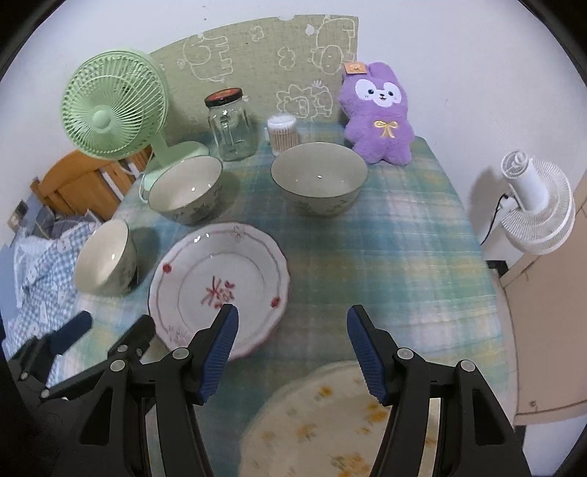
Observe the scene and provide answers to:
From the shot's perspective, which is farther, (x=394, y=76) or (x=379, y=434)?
(x=394, y=76)

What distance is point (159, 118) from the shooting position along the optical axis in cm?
27.7

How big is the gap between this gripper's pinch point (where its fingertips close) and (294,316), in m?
0.120

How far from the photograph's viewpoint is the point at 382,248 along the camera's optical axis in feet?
0.919

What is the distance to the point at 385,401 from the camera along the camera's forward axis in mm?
61

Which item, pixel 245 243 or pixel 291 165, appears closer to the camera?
pixel 245 243

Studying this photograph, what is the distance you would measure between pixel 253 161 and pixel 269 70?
21.5cm

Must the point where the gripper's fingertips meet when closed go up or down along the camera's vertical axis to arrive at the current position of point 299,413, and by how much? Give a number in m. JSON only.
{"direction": "down", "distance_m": 0.098}

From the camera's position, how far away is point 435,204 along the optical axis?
31.5cm

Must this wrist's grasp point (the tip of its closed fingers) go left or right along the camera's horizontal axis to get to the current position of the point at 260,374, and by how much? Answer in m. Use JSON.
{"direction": "left", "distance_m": 0.034}

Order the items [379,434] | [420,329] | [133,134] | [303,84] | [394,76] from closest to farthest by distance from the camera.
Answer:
1. [379,434]
2. [420,329]
3. [133,134]
4. [394,76]
5. [303,84]

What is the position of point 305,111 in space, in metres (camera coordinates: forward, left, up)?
(0.444, -0.031, 0.318)

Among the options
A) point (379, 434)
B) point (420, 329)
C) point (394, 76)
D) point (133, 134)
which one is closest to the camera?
point (379, 434)

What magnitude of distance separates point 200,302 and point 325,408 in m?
0.185

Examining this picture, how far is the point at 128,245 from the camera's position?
23.9 cm

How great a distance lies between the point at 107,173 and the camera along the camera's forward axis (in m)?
0.549

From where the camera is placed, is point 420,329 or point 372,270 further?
point 372,270

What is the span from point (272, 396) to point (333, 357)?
0.076 m

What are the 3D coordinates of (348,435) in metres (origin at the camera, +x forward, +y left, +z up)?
(0.151, -0.052, -0.169)

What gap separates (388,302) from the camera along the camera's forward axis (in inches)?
9.45

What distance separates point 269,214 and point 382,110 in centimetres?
26.8

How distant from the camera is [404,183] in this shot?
34.5 cm

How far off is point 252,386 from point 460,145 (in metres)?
0.698

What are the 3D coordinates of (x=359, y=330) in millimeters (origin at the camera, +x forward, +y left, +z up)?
(96, -31, -36)

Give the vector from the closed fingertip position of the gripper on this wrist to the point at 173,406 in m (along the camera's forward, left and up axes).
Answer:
(-0.081, 0.036, -0.010)

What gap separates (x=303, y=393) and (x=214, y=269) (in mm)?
184

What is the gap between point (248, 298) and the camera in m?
0.252
